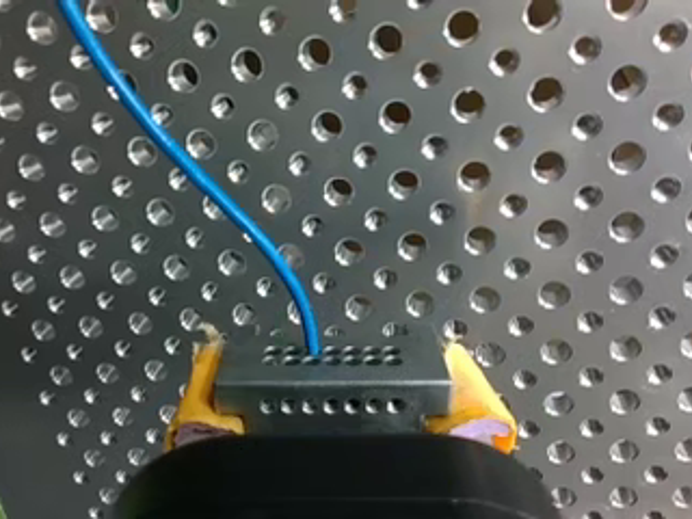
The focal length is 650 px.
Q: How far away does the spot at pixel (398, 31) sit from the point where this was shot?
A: 17.8 cm
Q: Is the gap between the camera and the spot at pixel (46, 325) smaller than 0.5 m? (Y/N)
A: Y
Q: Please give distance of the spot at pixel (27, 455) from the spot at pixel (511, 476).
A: 24.8 cm
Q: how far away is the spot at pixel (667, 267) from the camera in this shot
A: 19.3 cm
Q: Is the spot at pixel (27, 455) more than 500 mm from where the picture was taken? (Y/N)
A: N
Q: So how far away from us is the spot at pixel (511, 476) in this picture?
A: 8.1 cm
